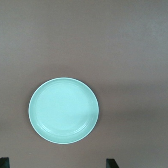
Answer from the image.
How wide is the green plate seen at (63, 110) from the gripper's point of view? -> For the green plate seen at (63, 110), the width is 202 millimetres.
